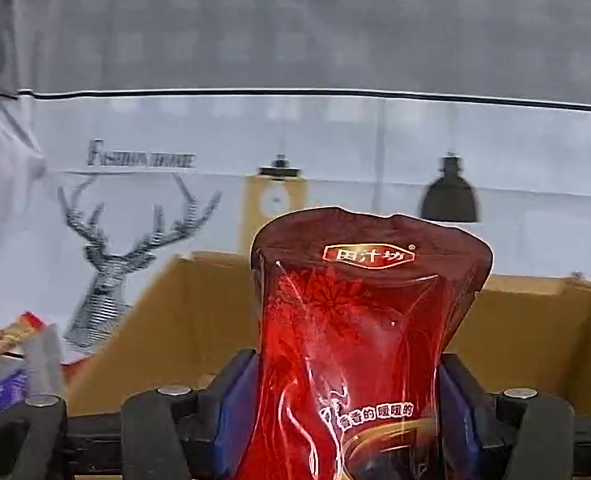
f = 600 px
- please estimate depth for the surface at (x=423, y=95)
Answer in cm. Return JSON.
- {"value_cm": 57.9}
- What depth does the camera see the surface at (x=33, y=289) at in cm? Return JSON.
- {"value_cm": 58.8}
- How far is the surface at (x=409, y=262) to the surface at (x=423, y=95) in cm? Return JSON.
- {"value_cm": 45.7}
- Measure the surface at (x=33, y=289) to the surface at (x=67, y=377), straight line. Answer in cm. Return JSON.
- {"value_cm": 15.2}
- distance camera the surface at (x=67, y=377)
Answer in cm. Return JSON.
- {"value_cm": 47.5}
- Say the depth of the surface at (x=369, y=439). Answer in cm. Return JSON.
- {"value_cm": 12.6}
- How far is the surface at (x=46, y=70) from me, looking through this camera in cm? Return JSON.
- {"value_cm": 65.9}
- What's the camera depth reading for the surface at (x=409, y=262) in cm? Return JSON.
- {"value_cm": 15.8}
